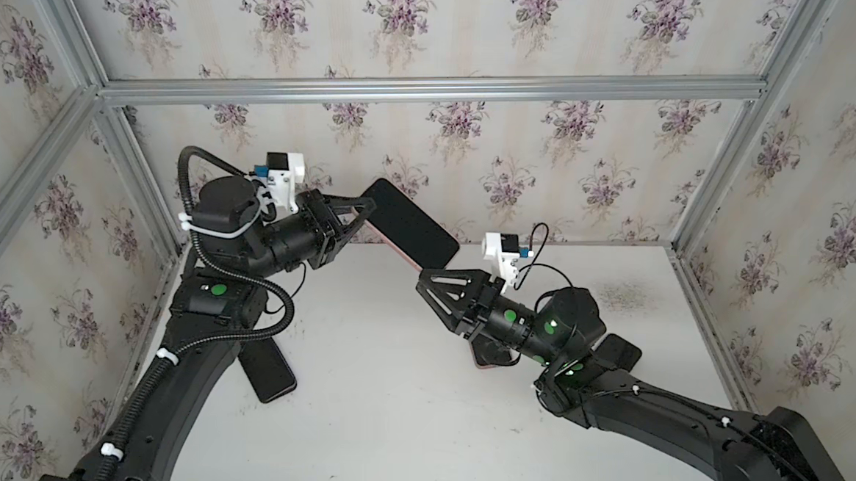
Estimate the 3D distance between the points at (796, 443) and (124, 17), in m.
1.13
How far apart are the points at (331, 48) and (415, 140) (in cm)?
24.1
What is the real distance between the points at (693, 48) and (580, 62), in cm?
19.7
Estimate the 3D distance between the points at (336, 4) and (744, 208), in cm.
88.0
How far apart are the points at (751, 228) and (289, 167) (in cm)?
91.5
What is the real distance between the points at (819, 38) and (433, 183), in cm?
72.0
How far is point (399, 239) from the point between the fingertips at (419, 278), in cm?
5.8
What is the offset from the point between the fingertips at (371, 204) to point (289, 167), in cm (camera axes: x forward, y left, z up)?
-3.3, 10.0, 4.0
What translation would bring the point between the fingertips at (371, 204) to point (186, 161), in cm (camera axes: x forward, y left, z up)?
-14.8, 18.1, 2.0
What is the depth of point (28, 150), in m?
0.81
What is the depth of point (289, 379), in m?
0.99
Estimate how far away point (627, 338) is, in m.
1.08
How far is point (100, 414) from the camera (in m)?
0.99
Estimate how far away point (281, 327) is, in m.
0.55
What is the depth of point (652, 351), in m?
1.07
